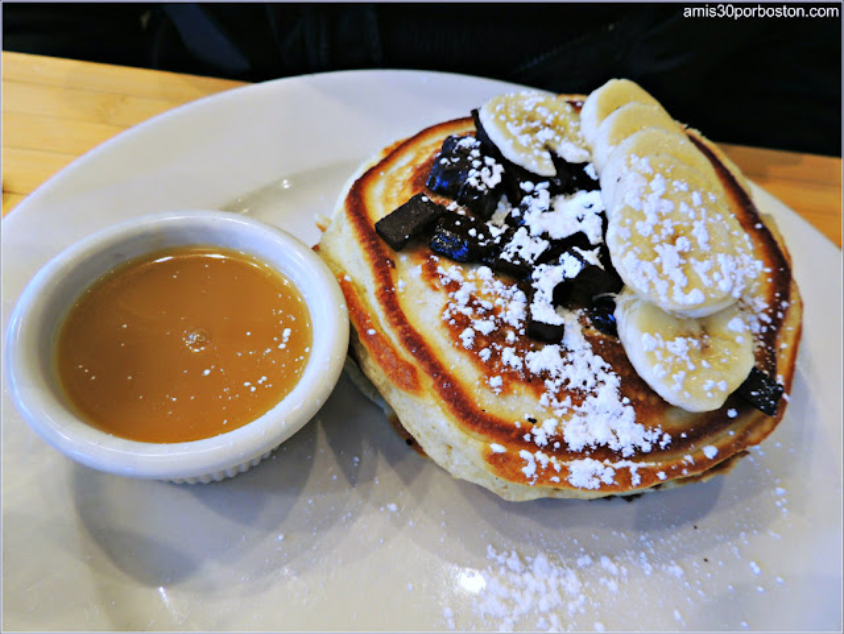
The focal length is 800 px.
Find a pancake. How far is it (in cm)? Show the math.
Location: (522, 376)
Edges: (317, 249), (768, 431)
Span in pixels = sqrt((768 - 317)^2 + (431 - 249)^2) = 486 px
Real span: about 12.6 cm
Distance from the camera = focal length * real span / span in pixels = 800 * 12.6 / 486 = 20.7 cm
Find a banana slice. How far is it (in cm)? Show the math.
Location: (678, 240)
Edges: (631, 173), (724, 306)
Span in pixels = sqrt((724 - 631)^2 + (306 - 173)^2) = 162 px
Real span: about 4.2 cm
Distance from the camera = focal length * real span / span in pixels = 800 * 4.2 / 162 = 20.7 cm
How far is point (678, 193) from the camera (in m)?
0.213
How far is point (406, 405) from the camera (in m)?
0.208
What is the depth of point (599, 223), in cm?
21.9
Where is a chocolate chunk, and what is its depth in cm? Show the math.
Location: (409, 220)
Edges: (381, 237), (437, 203)
Span in pixels = sqrt((437 - 381)^2 + (237 - 203)^2) = 66 px
Real span: about 1.8 cm
Distance from the camera = focal length * real span / span in pixels = 800 * 1.8 / 66 = 21.8 cm
